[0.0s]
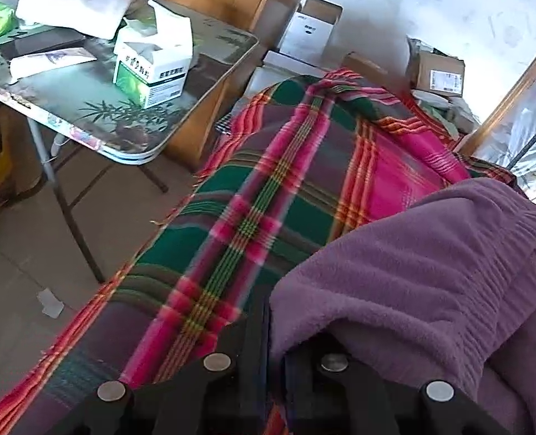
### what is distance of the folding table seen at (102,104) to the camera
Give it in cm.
42.8 centimeters

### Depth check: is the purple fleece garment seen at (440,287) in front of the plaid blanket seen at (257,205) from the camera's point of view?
yes

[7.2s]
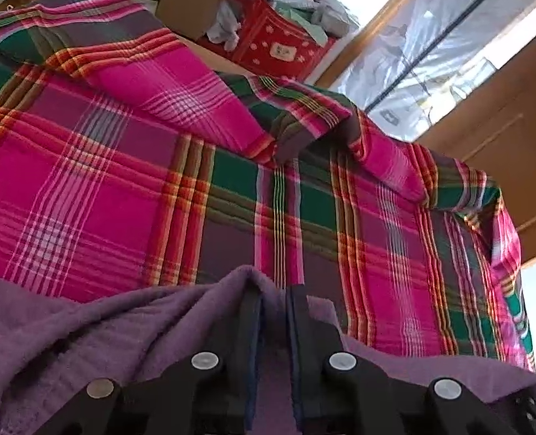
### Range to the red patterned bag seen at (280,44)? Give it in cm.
90.8 centimeters

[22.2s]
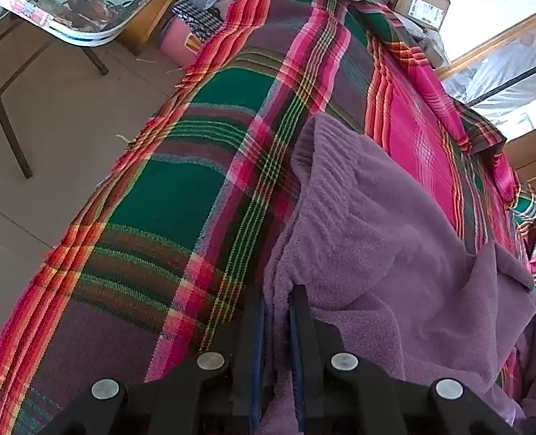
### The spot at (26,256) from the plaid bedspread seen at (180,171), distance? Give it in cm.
68.3 centimeters

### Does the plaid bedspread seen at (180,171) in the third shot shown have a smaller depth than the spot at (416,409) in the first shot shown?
no

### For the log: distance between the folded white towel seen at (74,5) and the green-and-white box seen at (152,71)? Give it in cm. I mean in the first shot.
29.0 centimeters

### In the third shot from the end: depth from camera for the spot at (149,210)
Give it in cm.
101.9 centimeters

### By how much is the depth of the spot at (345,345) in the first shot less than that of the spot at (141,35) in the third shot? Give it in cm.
77.7 centimeters

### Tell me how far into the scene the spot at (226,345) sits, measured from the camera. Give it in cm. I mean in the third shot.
9.2 centimeters

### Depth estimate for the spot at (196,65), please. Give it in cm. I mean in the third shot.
21.3 centimeters

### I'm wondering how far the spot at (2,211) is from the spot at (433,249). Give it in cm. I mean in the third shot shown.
79.9 centimeters

